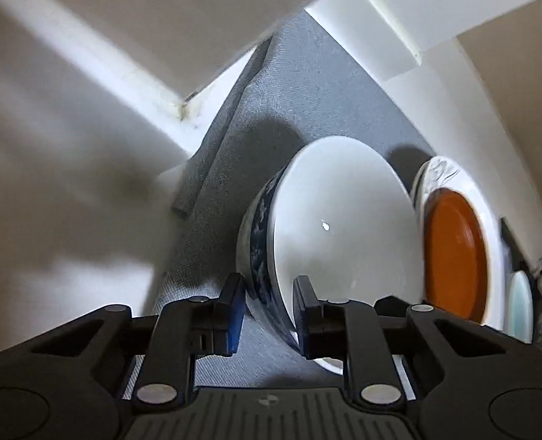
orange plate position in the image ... [451, 254]
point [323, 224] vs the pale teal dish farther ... The pale teal dish
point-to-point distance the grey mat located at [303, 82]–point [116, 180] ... 16cm
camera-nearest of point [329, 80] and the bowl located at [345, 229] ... The bowl located at [345, 229]
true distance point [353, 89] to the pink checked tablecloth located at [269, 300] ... Not in this picture
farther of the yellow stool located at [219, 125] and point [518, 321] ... No yellow stool in this image
